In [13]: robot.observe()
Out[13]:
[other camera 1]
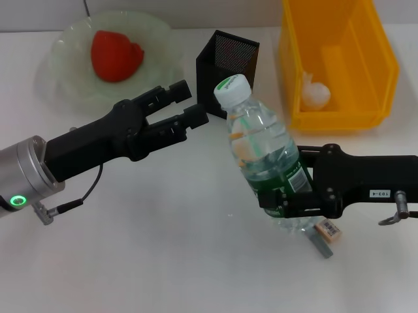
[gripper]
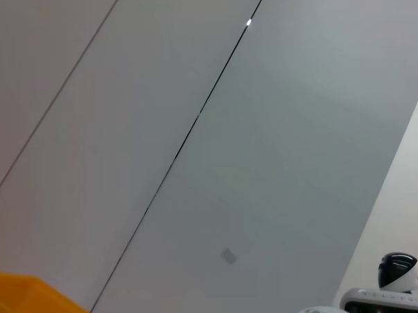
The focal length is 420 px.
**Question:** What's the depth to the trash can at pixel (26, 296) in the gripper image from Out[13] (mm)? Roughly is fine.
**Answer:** about 506 mm

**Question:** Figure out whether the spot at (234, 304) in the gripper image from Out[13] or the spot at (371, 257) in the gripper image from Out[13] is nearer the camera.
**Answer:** the spot at (234, 304) in the gripper image from Out[13]

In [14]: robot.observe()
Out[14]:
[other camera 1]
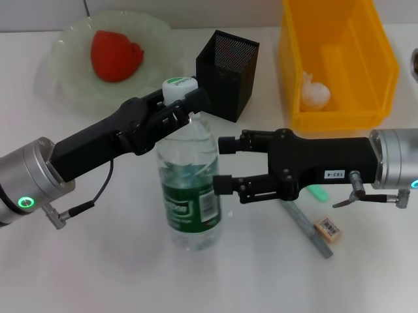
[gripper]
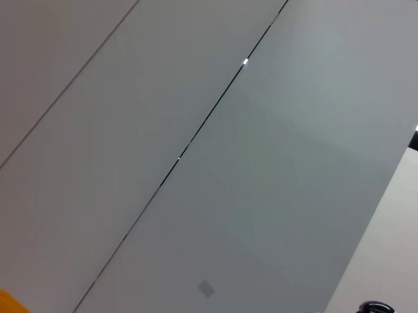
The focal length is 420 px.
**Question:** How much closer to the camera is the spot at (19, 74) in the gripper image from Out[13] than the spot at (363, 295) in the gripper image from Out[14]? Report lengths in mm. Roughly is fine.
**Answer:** 1936 mm

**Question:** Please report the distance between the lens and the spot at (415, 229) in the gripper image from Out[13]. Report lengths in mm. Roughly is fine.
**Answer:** about 2396 mm

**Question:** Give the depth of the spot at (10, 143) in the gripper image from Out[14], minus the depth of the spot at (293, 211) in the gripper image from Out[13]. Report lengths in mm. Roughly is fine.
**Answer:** -326 mm

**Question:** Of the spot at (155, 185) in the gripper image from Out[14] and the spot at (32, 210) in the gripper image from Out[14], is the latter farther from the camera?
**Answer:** no

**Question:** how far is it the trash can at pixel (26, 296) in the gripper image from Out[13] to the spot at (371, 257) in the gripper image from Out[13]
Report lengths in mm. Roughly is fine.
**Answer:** about 2146 mm

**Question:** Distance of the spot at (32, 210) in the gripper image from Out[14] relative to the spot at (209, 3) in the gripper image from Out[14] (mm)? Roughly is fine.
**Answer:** about 452 mm

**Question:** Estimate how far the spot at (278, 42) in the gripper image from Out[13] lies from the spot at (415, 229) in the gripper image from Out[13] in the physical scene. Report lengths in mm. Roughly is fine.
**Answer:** about 1886 mm

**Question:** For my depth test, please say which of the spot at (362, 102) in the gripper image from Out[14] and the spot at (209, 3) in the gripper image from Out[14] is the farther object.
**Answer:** the spot at (362, 102) in the gripper image from Out[14]

